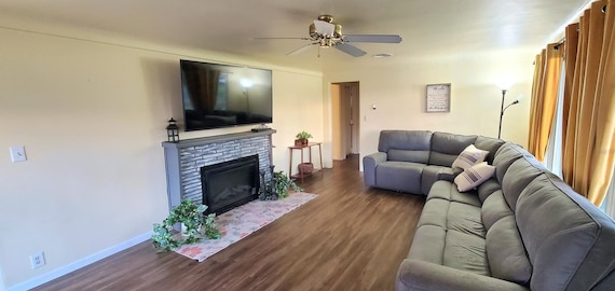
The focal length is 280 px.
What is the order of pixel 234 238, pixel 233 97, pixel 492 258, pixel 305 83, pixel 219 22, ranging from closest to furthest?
pixel 492 258, pixel 219 22, pixel 234 238, pixel 233 97, pixel 305 83

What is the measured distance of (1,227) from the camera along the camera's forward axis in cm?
234

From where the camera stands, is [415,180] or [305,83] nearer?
[415,180]

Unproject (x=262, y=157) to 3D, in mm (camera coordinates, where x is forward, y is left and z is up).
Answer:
(4613, 723, -199)

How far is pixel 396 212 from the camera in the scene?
12.1 feet

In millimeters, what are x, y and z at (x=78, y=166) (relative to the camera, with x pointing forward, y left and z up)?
(2728, 2142, -195)

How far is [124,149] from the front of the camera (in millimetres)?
3053

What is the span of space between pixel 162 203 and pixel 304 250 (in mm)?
1838

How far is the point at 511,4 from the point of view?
6.95 feet

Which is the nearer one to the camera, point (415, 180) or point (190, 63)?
point (190, 63)

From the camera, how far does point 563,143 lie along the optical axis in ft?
7.32

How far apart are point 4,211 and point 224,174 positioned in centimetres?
204

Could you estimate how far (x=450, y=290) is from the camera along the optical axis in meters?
1.34

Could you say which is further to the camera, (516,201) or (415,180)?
(415,180)

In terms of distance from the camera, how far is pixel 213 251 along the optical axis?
113 inches

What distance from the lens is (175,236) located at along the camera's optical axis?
323cm

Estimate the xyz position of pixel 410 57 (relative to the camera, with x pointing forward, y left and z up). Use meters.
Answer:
(4.69, -1.76, 1.50)

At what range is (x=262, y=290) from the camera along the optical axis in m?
2.27

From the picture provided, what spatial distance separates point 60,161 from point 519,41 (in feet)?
17.3

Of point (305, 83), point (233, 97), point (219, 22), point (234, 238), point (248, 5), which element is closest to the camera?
point (248, 5)

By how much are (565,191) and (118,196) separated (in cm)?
374

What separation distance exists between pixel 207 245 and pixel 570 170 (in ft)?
10.7

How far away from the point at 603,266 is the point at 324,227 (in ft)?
8.21
